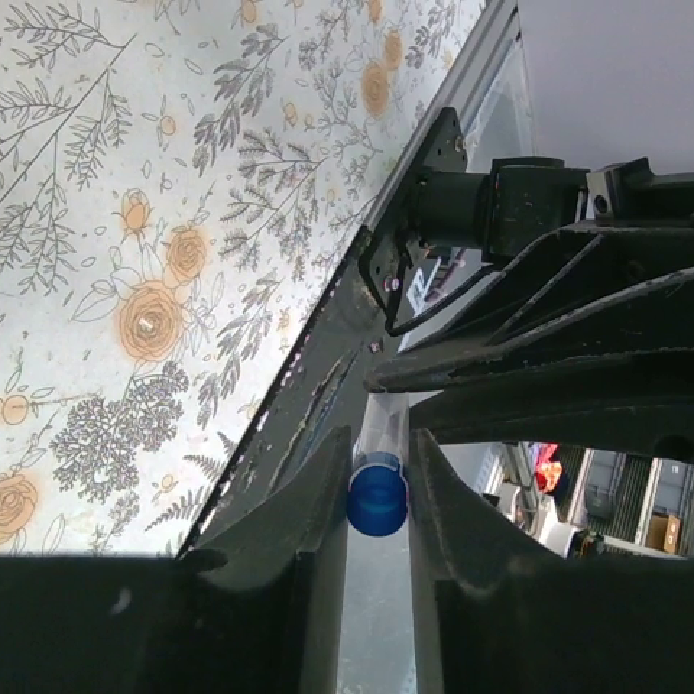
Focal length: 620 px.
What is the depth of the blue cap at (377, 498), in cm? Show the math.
Real size ≈ 1.7 cm
Edges: (377, 453), (377, 535)
Size in pixels = 535 − 453 = 82 px
Depth = focal length × real size ÷ size in pixels = 620 × 1.7 ÷ 82 = 12.9 cm
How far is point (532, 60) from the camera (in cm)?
73.5
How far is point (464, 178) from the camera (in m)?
0.509
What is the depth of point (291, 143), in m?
0.391
